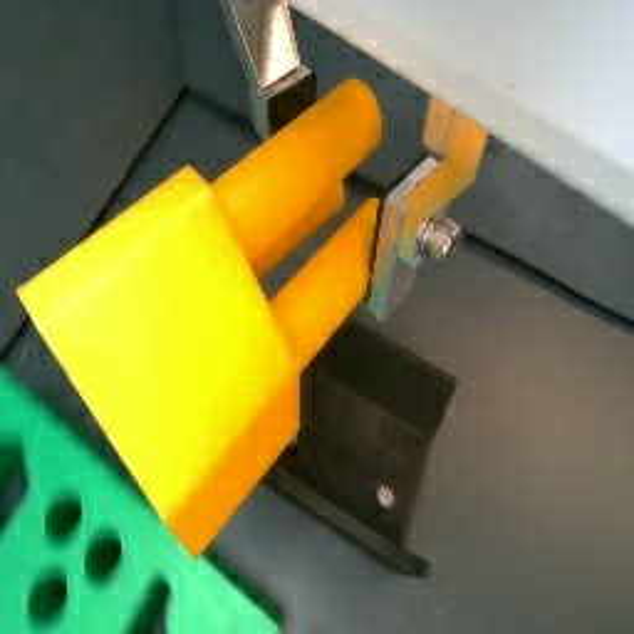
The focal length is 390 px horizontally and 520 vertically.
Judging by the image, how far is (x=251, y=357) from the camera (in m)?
0.10

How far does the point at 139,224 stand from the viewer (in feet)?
0.28

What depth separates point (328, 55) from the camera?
35.3 centimetres

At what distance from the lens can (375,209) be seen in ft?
0.47

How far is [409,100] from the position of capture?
1.117 ft

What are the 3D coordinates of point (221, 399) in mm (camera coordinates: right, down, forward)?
(-21, 14, 92)

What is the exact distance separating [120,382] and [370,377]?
0.760 ft

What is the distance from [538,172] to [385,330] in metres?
0.16

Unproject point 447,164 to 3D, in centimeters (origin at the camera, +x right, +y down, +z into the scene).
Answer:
(4.1, -3.4, 11.4)

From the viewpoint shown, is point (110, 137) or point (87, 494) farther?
point (110, 137)

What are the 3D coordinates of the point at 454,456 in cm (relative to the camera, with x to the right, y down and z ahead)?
(11.0, 7.9, 29.4)

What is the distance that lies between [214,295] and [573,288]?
13.86 inches

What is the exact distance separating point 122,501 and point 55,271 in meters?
0.19

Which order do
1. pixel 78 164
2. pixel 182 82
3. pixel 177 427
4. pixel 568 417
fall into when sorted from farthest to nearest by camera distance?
1. pixel 182 82
2. pixel 78 164
3. pixel 568 417
4. pixel 177 427

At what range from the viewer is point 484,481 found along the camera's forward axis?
0.29 m

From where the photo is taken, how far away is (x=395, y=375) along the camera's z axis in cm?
28.7

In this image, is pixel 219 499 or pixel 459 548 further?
pixel 459 548

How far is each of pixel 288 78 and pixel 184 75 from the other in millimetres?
314

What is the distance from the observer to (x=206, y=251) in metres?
0.09

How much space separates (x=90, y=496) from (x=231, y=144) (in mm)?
269

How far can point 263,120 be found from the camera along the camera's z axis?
141 millimetres

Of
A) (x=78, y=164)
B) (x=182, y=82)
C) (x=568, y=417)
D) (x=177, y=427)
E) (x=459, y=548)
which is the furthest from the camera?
(x=182, y=82)

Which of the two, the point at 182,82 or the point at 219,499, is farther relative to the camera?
the point at 182,82
